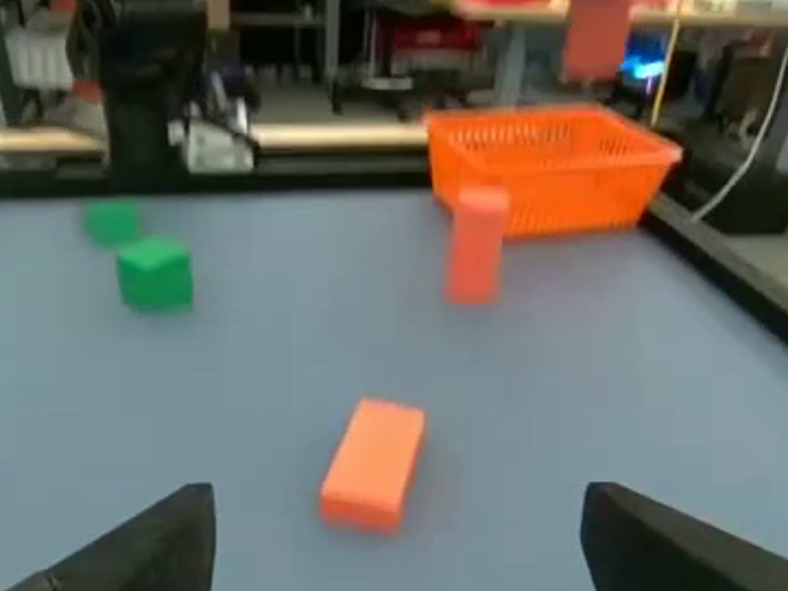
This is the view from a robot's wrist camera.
Operator: What's the z-distance of the salmon block at (374,463) from the camera? Reply in plain English.
Robot: 10.8 in or so.
Operator: Set the gripper width for the salmon block at (374,463): how wide is it? Reply in plain English.
Robot: Close to 1.2 in.
